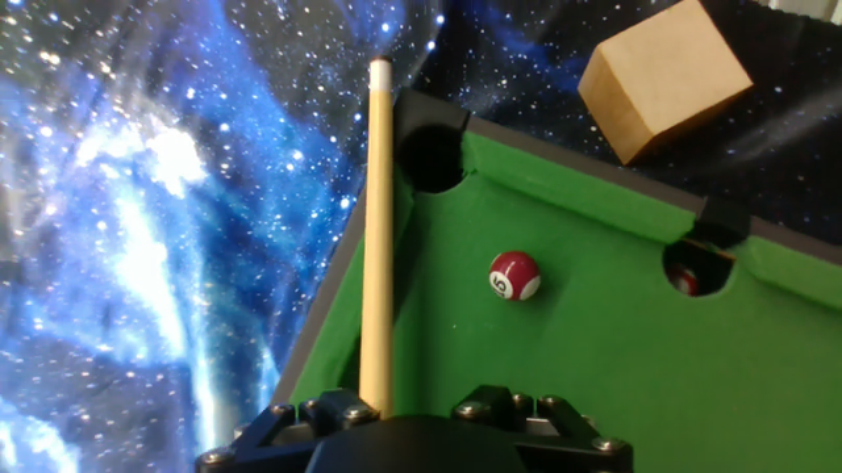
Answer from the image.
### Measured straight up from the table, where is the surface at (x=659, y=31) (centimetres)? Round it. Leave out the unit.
6

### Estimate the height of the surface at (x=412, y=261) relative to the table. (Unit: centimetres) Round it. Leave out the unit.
5

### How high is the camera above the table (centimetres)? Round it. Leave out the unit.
36

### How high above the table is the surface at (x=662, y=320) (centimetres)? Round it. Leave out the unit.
5

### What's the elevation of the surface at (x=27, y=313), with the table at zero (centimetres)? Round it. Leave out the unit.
0

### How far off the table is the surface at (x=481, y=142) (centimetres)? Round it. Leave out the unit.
7

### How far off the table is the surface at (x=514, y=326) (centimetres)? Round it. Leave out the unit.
5

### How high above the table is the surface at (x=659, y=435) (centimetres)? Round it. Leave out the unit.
5

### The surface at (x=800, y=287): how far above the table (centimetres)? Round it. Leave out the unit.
6

